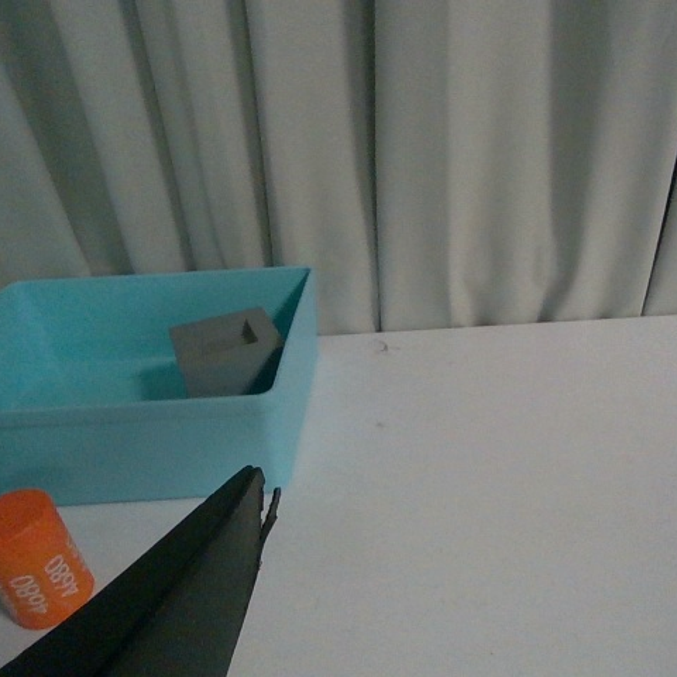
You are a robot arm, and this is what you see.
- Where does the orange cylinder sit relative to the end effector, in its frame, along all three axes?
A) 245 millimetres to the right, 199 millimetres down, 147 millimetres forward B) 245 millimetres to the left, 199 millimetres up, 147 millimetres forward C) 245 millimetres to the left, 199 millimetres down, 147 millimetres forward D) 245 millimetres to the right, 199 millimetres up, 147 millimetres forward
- C
